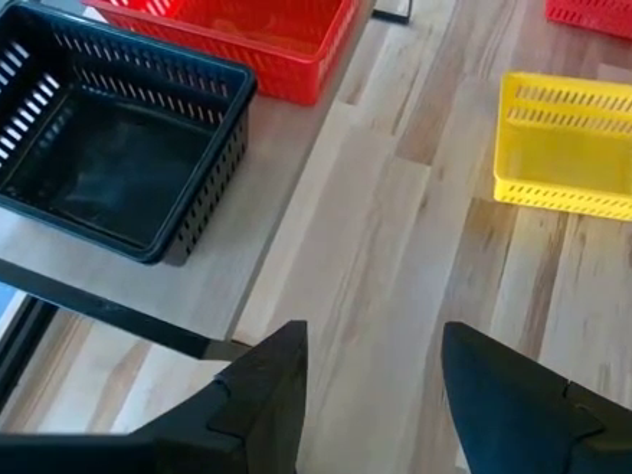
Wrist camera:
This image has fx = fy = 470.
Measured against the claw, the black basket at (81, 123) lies left.
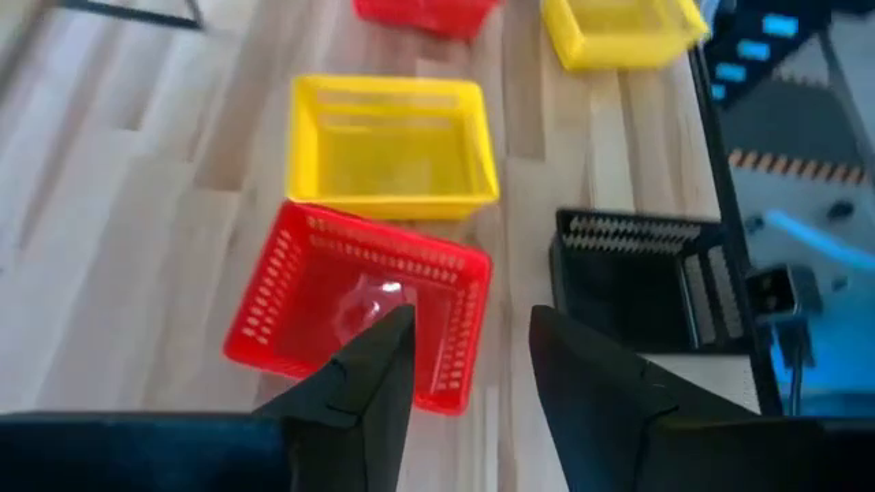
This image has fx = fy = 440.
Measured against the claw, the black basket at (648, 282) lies right.
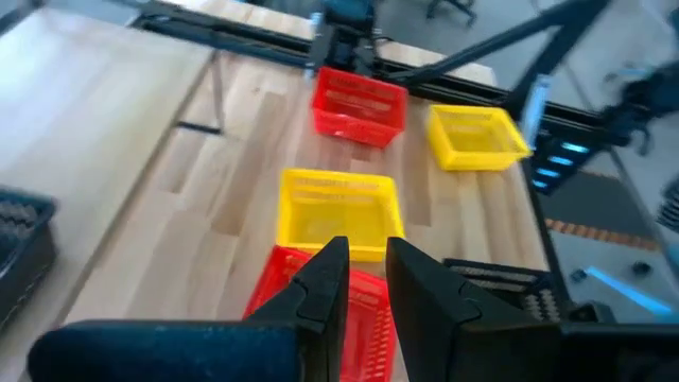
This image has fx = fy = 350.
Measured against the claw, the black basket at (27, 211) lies left.
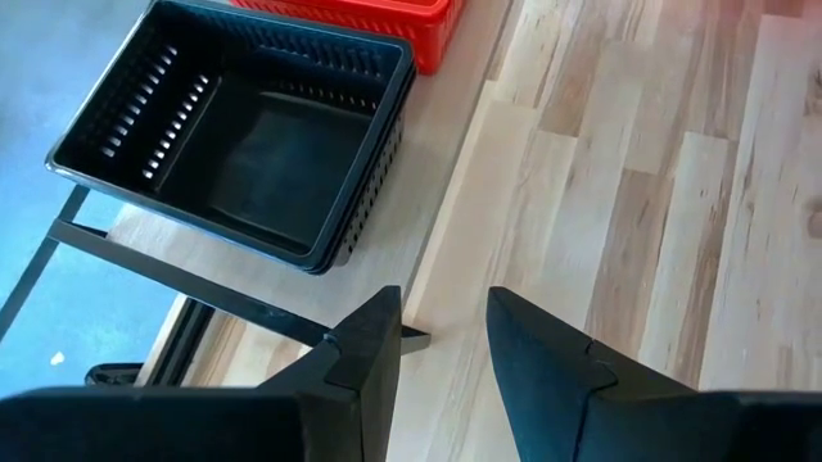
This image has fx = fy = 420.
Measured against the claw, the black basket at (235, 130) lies left.
